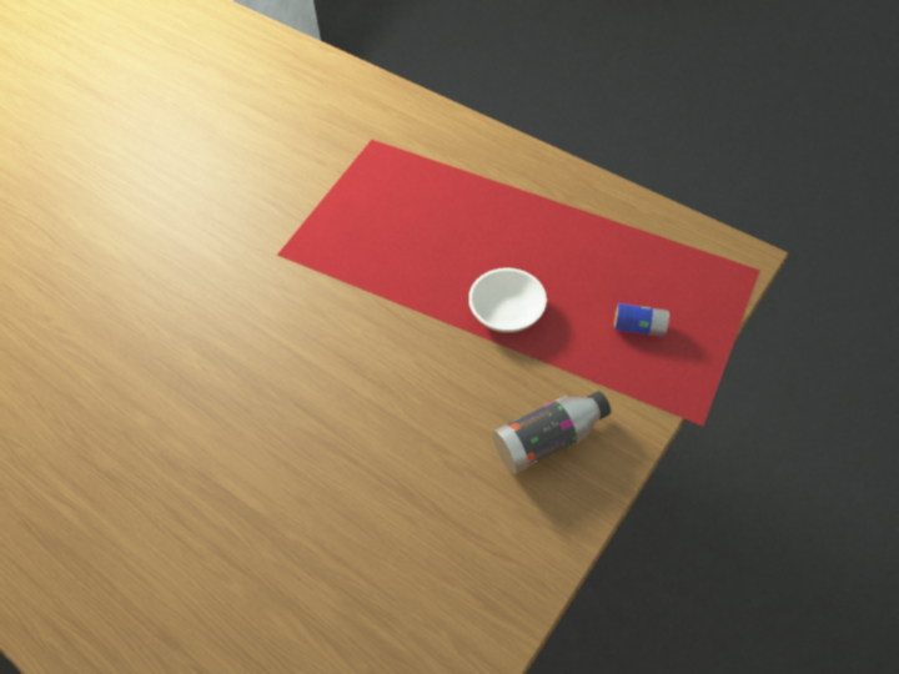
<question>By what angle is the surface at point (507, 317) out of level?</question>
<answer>0 degrees</answer>
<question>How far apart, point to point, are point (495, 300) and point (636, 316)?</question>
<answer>17.7 cm</answer>
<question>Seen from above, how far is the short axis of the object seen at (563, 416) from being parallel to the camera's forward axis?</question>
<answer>27 degrees</answer>
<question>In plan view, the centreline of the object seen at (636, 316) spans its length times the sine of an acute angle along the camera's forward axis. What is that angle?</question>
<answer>12 degrees</answer>
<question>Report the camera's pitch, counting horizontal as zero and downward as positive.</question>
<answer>56 degrees</answer>
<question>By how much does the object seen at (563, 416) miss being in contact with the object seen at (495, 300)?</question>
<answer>10.8 cm</answer>
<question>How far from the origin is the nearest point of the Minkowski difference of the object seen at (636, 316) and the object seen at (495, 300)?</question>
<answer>8.7 cm</answer>
